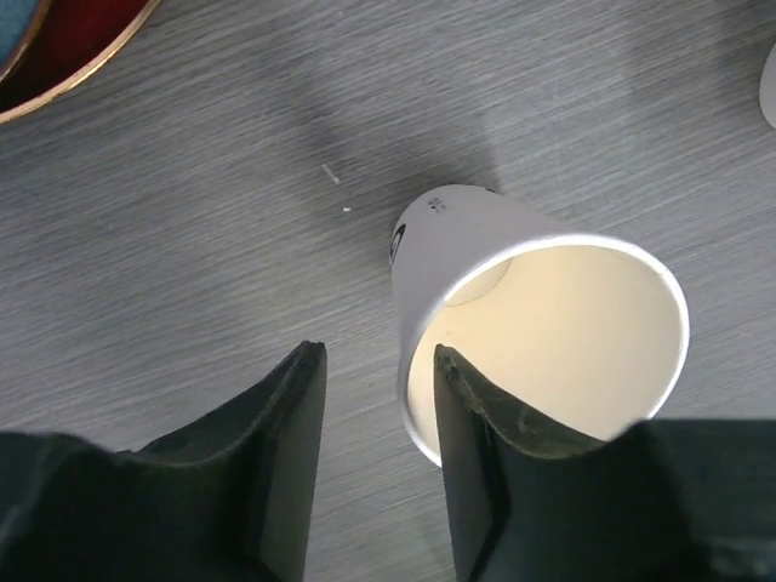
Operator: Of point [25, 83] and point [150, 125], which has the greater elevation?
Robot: It's point [25, 83].
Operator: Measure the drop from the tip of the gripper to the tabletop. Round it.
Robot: The tips are 0.09 m up.
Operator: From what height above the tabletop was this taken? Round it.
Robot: The camera is at 0.22 m.
